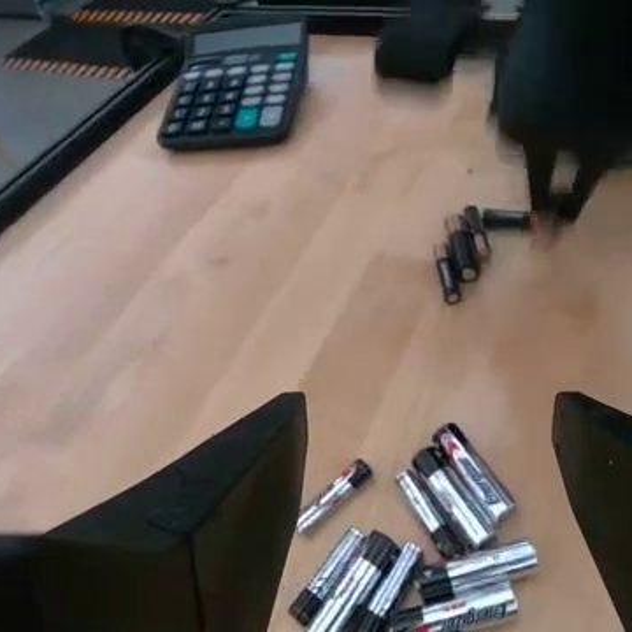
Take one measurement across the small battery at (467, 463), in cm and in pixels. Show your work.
Physical size ≈ 4.8 cm
Opposite edges: (441, 429), (508, 515)
Size in pixels = √((508 − 441)² + (515 − 429)²) = 109 px
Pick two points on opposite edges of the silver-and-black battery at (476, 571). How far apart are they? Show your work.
Physical size ≈ 5.0 cm
Opposite edges: (418, 588), (536, 555)
Size in pixels = √((536 − 418)² + (588 − 555)²) = 123 px
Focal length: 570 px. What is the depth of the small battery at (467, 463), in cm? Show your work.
Distance = focal length × physical size ÷ size in pixels = 570 × 4.8 ÷ 109 = 25.1 cm
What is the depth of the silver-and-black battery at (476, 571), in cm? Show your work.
Distance = focal length × physical size ÷ size in pixels = 570 × 5.0 ÷ 123 = 23.2 cm
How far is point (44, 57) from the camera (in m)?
2.971
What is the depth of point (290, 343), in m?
0.334
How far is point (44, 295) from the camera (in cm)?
39.5
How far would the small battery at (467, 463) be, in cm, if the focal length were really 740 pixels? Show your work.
Distance = focal length × physical size ÷ size in pixels = 740 × 4.8 ÷ 109 = 32.6 cm
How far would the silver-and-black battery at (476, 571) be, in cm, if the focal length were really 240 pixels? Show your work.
Distance = focal length × physical size ÷ size in pixels = 240 × 5.0 ÷ 123 = 9.8 cm
